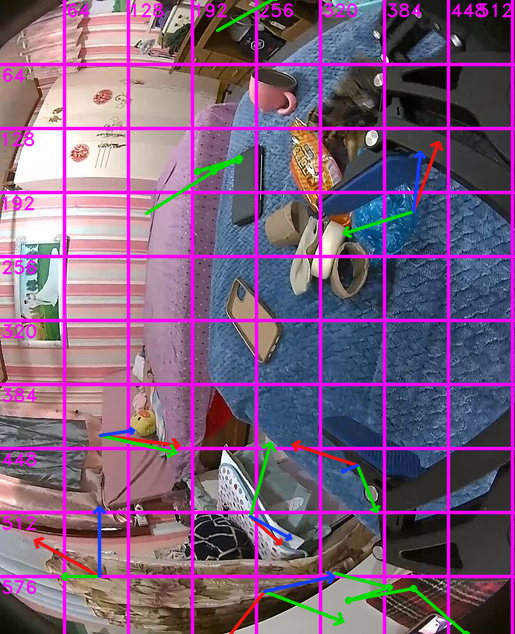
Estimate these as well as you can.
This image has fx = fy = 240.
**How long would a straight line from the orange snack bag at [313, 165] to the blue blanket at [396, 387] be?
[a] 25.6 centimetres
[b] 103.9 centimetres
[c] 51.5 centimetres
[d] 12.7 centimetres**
a

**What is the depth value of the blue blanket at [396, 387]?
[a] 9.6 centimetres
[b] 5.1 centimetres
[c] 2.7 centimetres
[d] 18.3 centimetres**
d

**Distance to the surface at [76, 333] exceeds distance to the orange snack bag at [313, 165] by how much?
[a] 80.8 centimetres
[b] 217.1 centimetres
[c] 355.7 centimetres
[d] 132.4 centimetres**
b

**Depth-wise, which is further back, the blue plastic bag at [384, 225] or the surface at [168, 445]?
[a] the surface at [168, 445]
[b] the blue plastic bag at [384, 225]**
a

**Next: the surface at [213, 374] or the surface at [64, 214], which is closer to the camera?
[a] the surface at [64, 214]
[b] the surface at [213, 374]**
b

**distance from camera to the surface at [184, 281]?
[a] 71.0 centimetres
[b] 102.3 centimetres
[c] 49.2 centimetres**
b

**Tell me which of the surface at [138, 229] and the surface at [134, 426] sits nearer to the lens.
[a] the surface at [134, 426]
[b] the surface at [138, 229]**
a

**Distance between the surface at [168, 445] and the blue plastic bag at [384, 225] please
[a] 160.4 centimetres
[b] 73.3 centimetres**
a

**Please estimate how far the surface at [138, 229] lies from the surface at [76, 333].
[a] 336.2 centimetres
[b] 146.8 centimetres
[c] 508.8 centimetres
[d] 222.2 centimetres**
b

